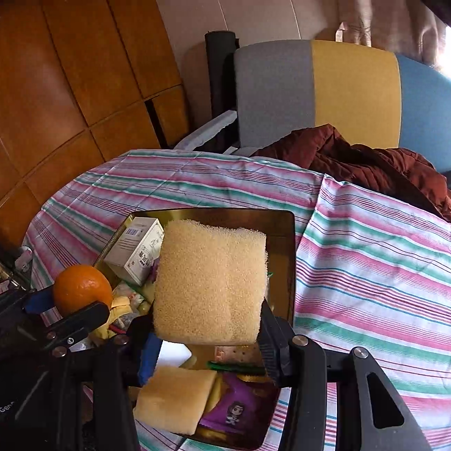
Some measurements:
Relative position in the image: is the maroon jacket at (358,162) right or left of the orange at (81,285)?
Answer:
right
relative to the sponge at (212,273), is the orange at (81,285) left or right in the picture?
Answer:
left
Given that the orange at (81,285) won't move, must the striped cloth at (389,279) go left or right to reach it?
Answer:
left
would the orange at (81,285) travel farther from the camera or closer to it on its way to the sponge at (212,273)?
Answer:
closer
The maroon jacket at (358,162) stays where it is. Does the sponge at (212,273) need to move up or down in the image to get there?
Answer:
up
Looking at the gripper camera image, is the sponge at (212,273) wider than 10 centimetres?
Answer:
No
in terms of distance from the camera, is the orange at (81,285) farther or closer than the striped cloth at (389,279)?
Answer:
closer
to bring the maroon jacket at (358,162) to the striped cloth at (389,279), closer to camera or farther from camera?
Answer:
closer
